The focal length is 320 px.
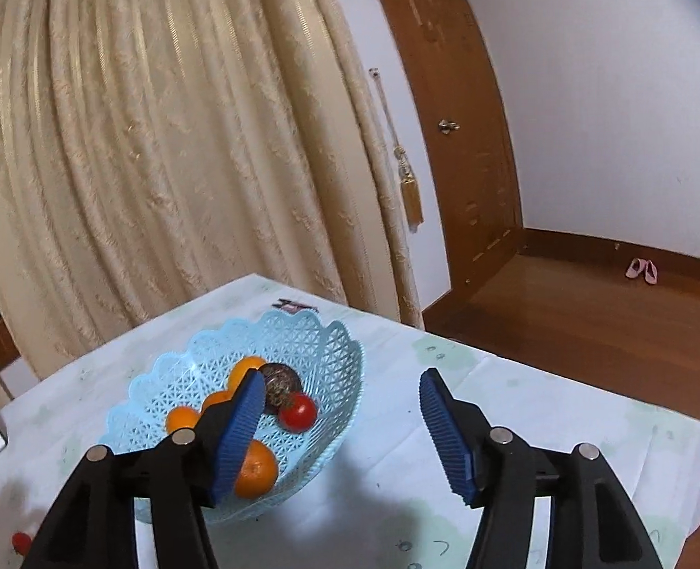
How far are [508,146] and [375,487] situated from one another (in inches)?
89.13

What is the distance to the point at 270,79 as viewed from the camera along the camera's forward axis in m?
0.704

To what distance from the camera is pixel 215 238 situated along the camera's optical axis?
0.788 m

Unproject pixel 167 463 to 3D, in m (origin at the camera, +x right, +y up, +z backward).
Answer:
(-0.044, -0.043, -0.057)

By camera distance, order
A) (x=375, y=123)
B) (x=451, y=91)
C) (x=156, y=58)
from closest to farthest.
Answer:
(x=156, y=58), (x=375, y=123), (x=451, y=91)

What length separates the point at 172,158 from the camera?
2.190ft

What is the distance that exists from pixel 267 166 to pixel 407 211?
0.639 m

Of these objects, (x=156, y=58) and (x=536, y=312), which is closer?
(x=156, y=58)

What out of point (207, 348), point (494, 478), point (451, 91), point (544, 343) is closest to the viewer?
point (494, 478)

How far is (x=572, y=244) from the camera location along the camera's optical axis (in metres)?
1.812

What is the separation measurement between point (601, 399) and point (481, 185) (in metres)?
1.723

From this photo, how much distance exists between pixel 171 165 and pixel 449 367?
2.558 feet

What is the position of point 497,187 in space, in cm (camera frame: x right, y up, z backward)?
(92.8, 61.2, -176.9)

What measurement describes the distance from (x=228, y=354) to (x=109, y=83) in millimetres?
764

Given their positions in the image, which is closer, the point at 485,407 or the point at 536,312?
the point at 485,407

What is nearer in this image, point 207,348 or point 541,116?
point 207,348

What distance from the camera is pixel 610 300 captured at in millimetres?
1318

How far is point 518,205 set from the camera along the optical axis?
2000mm

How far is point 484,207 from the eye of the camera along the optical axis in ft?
5.549

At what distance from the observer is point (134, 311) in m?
0.588

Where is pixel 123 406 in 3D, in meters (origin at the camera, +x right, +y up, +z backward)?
(-0.190, -0.101, -0.200)

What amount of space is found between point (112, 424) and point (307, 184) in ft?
2.514

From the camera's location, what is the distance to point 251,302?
0.475 metres
